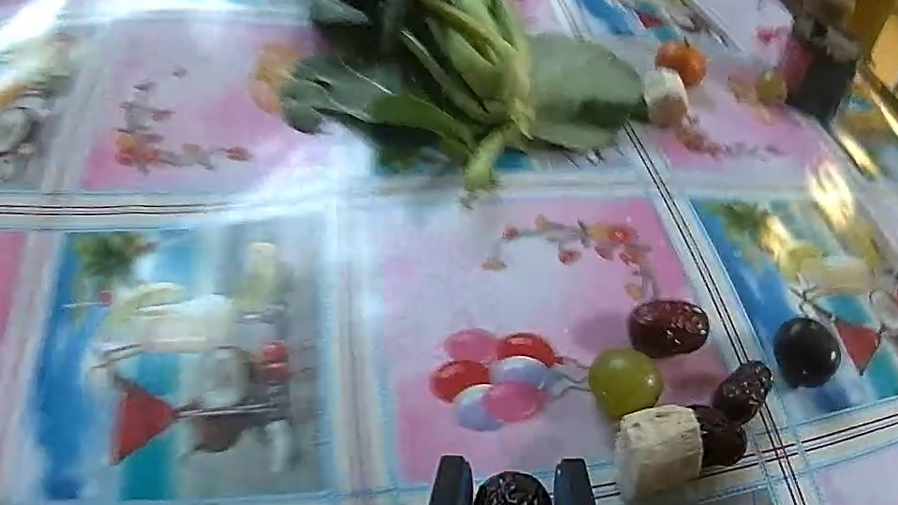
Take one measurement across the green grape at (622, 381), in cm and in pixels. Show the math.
True size ≈ 2.1 cm
Edges: (594, 396), (654, 365)
Apparent size = sqrt((654 - 594)^2 + (396 - 365)^2) = 68 px
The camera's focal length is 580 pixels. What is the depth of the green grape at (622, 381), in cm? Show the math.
Depth = focal length * true size / apparent size = 580 * 2.1 / 68 = 17.9 cm
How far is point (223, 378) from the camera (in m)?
0.176
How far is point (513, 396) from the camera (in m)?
0.187
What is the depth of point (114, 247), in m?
0.197
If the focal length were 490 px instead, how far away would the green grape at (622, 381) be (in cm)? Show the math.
Depth = focal length * true size / apparent size = 490 * 2.1 / 68 = 15.1 cm
